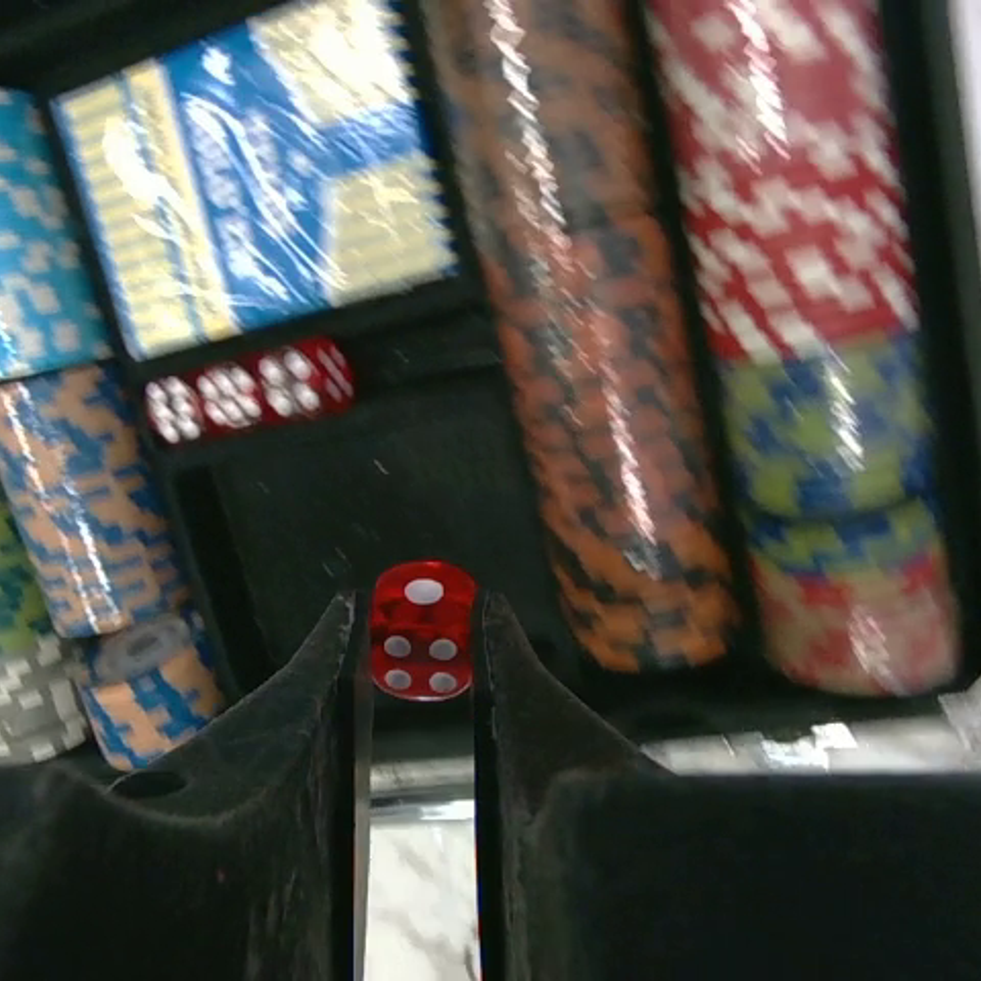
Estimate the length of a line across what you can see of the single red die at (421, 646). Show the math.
Actual size ≈ 2.2 cm
Edges: (419, 700), (425, 561)
Apparent size = sqrt((425 - 419)^2 + (700 - 561)^2) = 139 px
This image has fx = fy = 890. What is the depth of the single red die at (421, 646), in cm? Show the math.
Distance from the camera = focal length * actual size / apparent size = 890 * 2.2 / 139 = 14.1 cm
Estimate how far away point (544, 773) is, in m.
0.074
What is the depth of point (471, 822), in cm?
27.5
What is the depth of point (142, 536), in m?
0.236
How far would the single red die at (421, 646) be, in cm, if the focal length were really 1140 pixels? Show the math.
Distance from the camera = focal length * actual size / apparent size = 1140 * 2.2 / 139 = 18.0 cm
